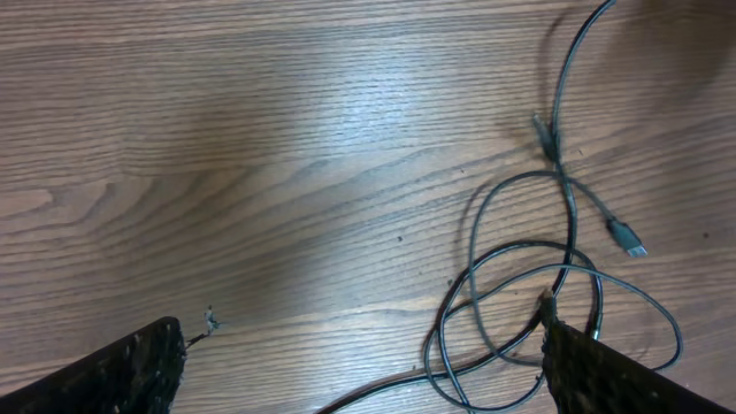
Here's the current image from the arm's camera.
> Which side would I find the plug located at [625, 236] on relative to my fingers, left or right?
Relative to the end effector, the plug located at [625, 236] falls on the right.
> Ignoring left-right and up-down, how far ahead of the fingers along the gripper's axis is the plug located at [625, 236]? I need it in centimetres.
In the gripper's forward direction, the gap from the tips to the plug located at [625, 236] measures 20.1 centimetres.
